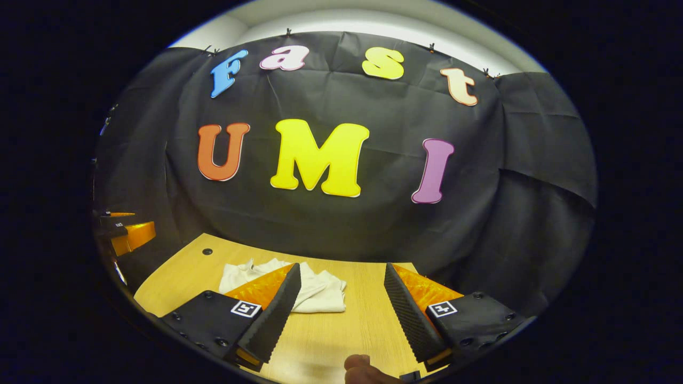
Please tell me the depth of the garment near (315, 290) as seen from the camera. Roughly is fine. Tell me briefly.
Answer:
Roughly 0.53 meters.
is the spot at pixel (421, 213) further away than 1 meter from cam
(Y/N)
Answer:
N
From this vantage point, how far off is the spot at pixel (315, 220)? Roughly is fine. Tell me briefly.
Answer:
Looks like 0.65 meters.
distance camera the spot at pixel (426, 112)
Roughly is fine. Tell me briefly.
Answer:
Roughly 0.55 meters.
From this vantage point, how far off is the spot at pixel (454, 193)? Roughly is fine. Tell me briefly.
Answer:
Roughly 0.61 meters from the viewpoint.
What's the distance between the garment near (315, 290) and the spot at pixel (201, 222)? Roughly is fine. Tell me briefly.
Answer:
Just about 0.69 meters.
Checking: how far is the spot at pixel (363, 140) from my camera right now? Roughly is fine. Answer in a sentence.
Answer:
The camera is 0.58 meters from the spot at pixel (363, 140).
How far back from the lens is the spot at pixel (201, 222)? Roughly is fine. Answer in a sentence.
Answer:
That's 0.65 meters.
